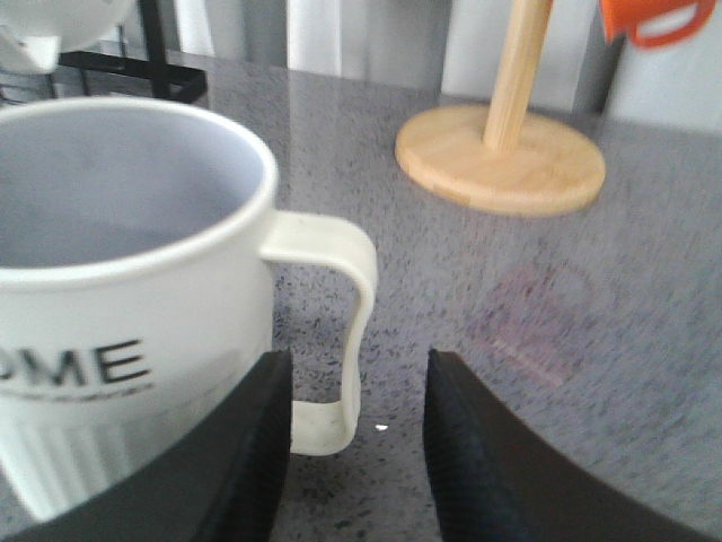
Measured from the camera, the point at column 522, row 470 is 2.8 inches away.
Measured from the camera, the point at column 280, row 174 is 13.1 inches away.
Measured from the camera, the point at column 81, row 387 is 4.4 inches away.
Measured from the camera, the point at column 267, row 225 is 5.1 inches away.
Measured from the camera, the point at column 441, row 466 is 3.9 inches away.
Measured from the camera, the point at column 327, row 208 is 12.0 inches away.
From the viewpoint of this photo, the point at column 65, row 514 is 2.4 inches away.
